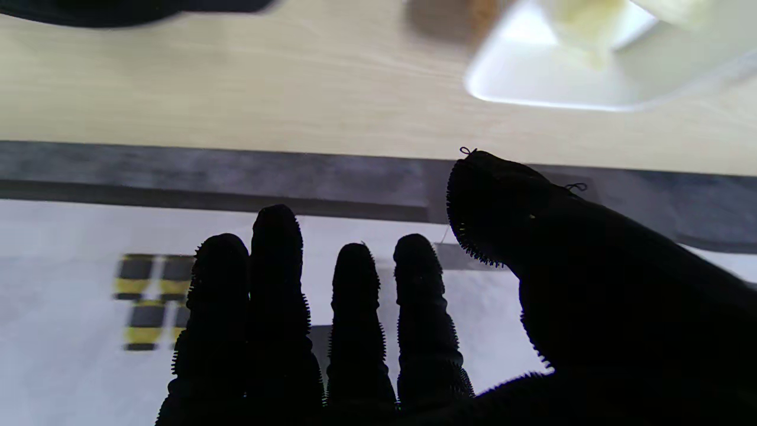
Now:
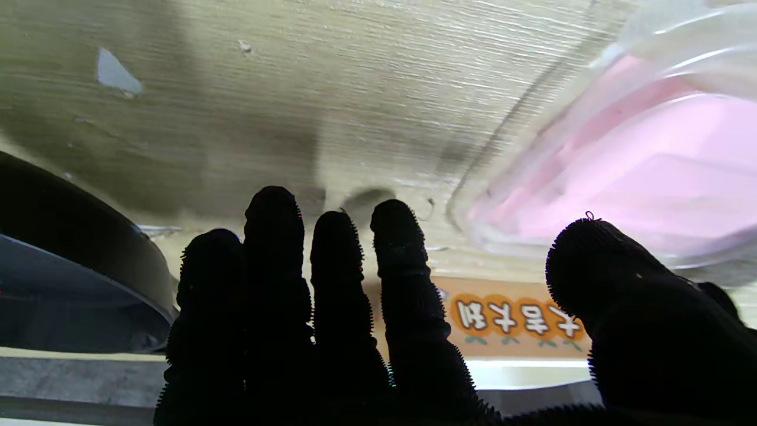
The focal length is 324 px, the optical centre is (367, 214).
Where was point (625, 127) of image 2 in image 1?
out of view
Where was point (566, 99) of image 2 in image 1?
out of view
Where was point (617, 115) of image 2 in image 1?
out of view
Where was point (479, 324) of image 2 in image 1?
out of view
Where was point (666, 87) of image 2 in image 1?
out of view
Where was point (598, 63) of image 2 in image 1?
out of view
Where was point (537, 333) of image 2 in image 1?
out of view
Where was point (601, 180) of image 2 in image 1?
out of view
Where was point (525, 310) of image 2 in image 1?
out of view
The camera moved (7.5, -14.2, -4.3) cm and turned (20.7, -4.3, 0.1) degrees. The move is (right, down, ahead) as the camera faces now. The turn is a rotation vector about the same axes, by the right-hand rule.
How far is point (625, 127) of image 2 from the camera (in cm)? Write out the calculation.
Match in image 1: out of view, so can't triangulate
Depth by eye ≈ 11.0 cm
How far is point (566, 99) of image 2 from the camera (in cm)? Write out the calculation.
Match in image 1: out of view, so can't triangulate
Depth by eye ≈ 10.1 cm
